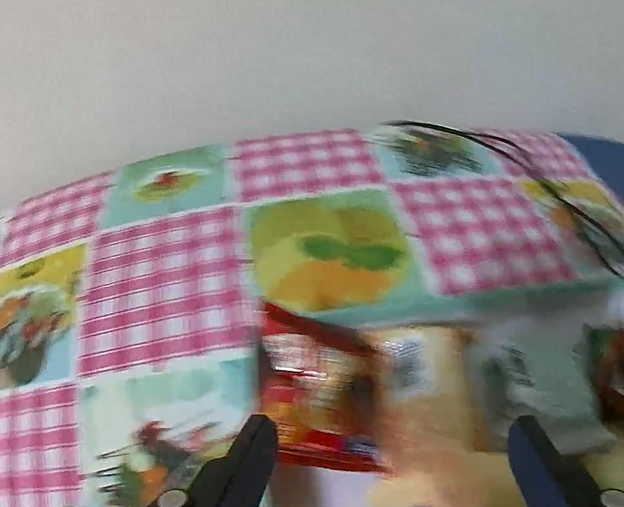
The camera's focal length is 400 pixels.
How far would I have to move to get from the point at (619,162) to the point at (196,498) in a straight line? Report lengths in cm. Answer in JSON. -> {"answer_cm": 56.3}
Camera-wise, the point at (378,225) or the point at (196,498), which is closer? Answer in JSON. -> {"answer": "point at (196,498)"}
what is distance of the point at (619,162) to the camera
Report lengths in cm. Answer in JSON. -> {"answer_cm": 39.7}
Tell me if the point at (320,157) is nearer to the camera than 20 cm. Answer in JSON. -> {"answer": false}
Depth estimate for the point at (315,273), please. Report lengths in cm. Answer in JSON. -> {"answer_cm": 25.9}
Estimate the camera's range to the point at (443,290). Report lengths in cm. Answer in JSON. -> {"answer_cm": 25.0}
